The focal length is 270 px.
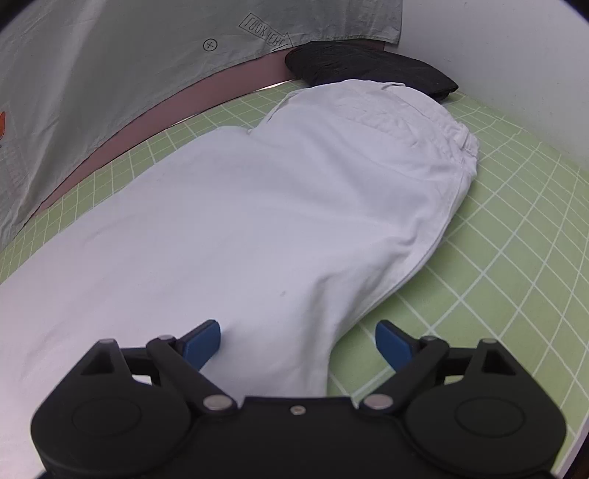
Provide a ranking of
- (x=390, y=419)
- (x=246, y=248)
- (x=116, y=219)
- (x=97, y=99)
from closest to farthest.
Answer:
1. (x=390, y=419)
2. (x=246, y=248)
3. (x=116, y=219)
4. (x=97, y=99)

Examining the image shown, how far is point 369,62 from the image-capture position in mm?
407

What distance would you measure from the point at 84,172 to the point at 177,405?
514 mm

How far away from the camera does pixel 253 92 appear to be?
47.1 centimetres

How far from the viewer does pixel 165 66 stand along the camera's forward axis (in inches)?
14.33

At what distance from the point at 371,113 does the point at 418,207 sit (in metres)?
0.140

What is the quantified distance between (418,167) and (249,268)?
156mm

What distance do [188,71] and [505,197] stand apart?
1.772 ft

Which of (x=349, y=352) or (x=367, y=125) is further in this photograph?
(x=367, y=125)

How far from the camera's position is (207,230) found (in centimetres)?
22.3

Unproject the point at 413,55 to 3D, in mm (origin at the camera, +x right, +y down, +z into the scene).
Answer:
(261, -459, 469)

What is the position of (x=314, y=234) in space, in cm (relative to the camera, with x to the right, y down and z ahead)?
(1.0, -1.5, 19.7)

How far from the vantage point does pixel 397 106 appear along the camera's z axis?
265 mm

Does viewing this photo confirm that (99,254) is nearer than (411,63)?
Yes

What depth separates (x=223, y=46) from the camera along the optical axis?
397 mm

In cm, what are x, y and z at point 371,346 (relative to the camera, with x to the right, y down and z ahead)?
(4.8, 6.1, 17.4)

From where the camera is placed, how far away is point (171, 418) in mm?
46

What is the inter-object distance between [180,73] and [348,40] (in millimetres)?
394

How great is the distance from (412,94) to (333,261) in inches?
10.12

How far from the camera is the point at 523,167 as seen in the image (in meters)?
0.278

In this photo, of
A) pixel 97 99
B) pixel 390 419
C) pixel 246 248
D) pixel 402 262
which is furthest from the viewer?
pixel 97 99

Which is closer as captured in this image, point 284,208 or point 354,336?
point 354,336

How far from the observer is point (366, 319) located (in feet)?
0.611
